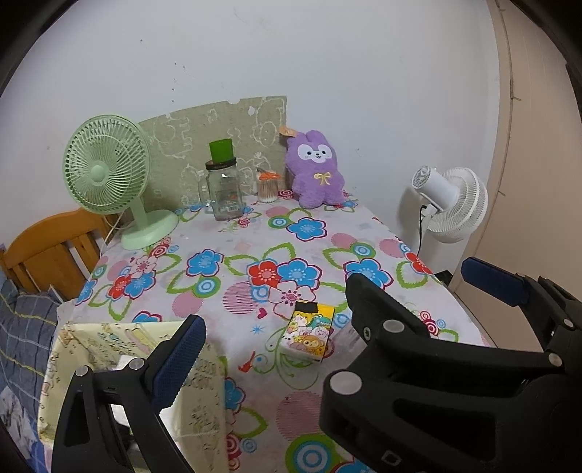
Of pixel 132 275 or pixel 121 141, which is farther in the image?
pixel 132 275

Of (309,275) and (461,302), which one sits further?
(461,302)

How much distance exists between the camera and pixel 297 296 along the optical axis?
323 millimetres

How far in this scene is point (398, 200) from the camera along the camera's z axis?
78.8cm

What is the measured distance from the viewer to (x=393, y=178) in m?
0.725

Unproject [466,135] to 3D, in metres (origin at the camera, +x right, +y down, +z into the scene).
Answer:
(0.764, -0.526, 0.660)

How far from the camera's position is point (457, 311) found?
0.272 meters

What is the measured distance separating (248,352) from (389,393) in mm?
242

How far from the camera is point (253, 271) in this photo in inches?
14.53

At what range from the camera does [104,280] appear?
354 millimetres

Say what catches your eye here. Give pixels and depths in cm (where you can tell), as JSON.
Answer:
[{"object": "cream patterned fabric box", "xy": [120, 349], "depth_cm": 17.4}, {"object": "wooden headboard", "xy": [47, 251]}, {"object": "green desk fan", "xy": [106, 171]}, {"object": "glass jar", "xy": [224, 193]}, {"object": "yellow cartoon tissue pack", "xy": [307, 337], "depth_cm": 24.1}, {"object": "purple plush rabbit", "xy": [315, 171], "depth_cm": 51.7}]

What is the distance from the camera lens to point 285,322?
28.8 centimetres

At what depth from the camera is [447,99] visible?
0.553 m

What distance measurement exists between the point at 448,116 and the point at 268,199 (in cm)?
78.8

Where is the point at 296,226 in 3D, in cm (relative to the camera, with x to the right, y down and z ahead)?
(0.7, -5.9, 48.0)

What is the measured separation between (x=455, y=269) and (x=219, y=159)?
143.2cm

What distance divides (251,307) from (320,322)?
0.344 feet

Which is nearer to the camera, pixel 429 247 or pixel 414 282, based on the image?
pixel 414 282
